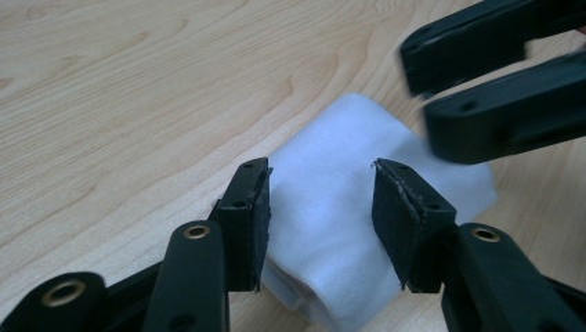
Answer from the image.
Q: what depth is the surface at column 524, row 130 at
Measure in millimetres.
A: 79 mm
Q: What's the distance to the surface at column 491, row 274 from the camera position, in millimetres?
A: 54 mm
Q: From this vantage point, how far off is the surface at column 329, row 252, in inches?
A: 3.6 in
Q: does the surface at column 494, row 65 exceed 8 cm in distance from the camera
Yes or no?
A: yes
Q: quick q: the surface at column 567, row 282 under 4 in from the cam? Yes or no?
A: no
